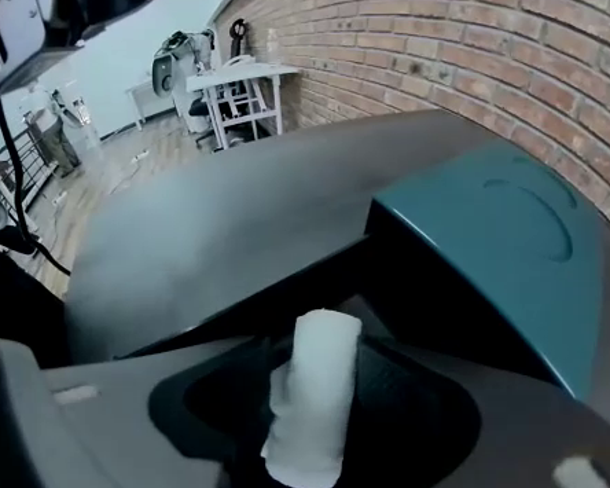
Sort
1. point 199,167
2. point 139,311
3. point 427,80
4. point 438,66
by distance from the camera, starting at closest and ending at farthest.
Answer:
point 139,311 → point 199,167 → point 438,66 → point 427,80

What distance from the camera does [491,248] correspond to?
0.287 ft

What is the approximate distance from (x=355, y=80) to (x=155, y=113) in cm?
393.0

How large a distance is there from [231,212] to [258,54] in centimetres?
186.0

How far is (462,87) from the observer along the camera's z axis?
0.35 m

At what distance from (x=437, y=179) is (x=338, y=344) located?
0.12 m

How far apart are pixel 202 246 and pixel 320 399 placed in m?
0.17

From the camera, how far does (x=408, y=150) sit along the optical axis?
0.946 ft

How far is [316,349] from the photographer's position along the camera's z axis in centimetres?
9.9

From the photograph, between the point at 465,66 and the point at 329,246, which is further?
the point at 465,66

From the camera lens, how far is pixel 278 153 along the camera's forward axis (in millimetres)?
297

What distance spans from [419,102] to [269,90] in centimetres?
125.1

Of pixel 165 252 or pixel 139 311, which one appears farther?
pixel 165 252

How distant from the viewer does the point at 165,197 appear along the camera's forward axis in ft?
0.83

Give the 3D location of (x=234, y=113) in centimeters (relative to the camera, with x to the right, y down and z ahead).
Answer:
(-39.2, -70.6, 97.9)

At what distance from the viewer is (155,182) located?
0.28 meters

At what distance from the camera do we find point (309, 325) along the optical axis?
105 mm

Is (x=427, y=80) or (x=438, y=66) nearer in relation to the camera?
(x=438, y=66)

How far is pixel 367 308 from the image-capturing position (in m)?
0.17

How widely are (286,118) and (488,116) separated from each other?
4.475 feet

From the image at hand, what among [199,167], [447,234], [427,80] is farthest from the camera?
[427,80]

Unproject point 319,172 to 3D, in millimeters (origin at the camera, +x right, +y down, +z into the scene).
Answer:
(19, -93, 259)

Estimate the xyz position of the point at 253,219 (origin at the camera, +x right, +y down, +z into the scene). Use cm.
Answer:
(-5.5, -2.6, 21.5)
